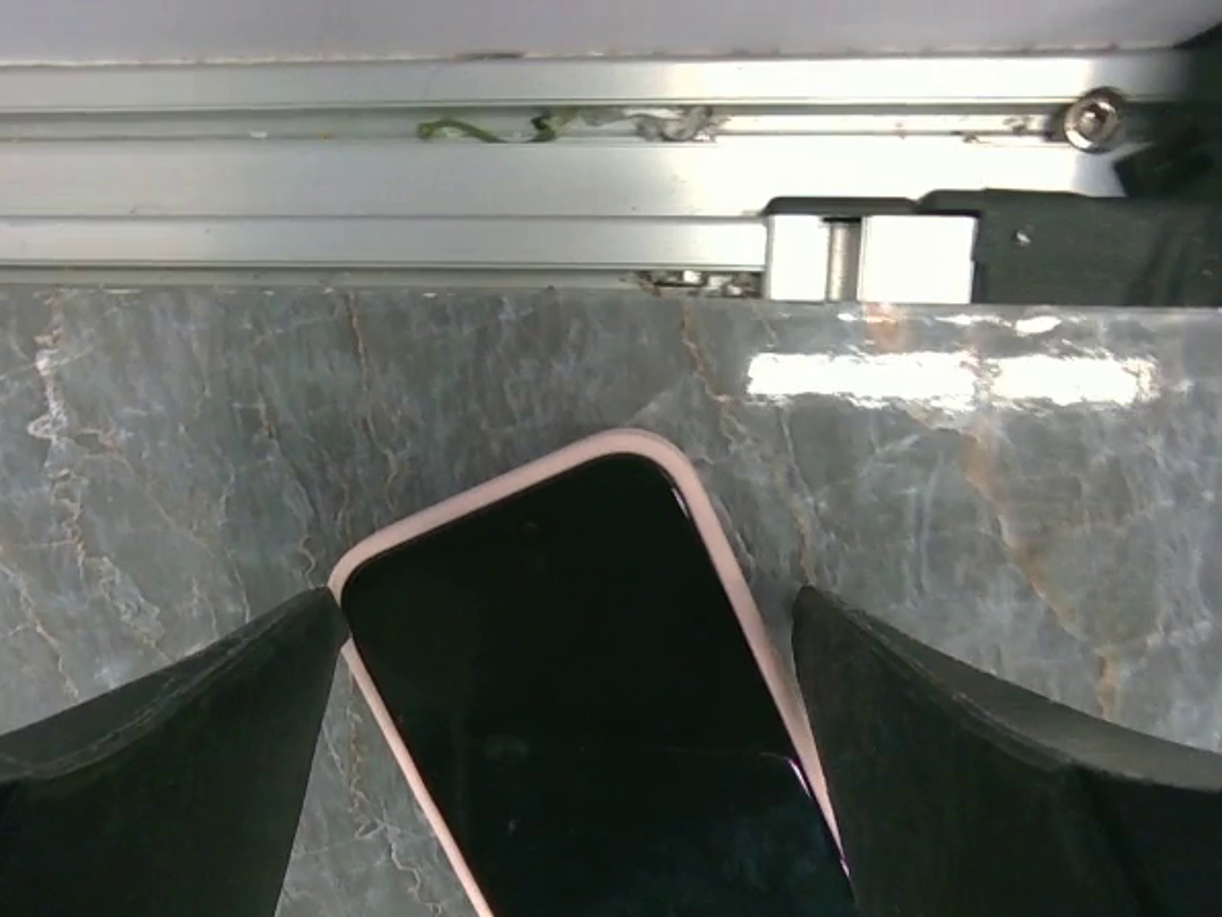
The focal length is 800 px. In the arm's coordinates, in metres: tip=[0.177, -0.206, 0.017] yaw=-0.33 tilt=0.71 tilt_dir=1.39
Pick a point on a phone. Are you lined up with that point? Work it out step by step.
Phone: at (579, 696)
Going straight down, the gripper lands at: (564, 605)
Gap right in the image ~ 0.003 m
Gap up in the image ~ -0.017 m
Image right, in the arm's axes = (cos(yaw), sin(yaw)) = (cos(-0.33), sin(-0.33)) = (0.946, -0.324)
Image up, in the arm's axes = (-sin(yaw), cos(yaw)) = (0.324, 0.946)
Move = gap right * image right + gap up * image up = 0.003 * (0.946, -0.324) + (-0.017) * (0.324, 0.946) = (-0.003, -0.017) m
Goal = tip + move = (0.177, -0.206) + (-0.003, -0.017) = (0.174, -0.223) m
Distance to move = sqrt((-0.003)**2 + (-0.017)**2) = 0.017 m
Lined up (within 0.02 m)? 0.017 < 0.02, so yes
